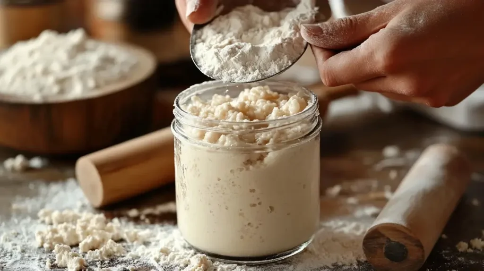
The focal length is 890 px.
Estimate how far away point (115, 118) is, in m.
0.676
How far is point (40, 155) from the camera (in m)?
0.684
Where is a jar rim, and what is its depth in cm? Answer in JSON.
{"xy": [221, 84], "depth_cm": 56.1}
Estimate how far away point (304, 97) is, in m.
0.543
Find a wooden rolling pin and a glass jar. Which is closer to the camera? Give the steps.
Wooden rolling pin: pixel (147, 161), depth ≈ 61.0 cm
Glass jar: pixel (246, 179), depth ≈ 50.4 cm
Depths: 50.4 < 61.0
Answer: glass jar
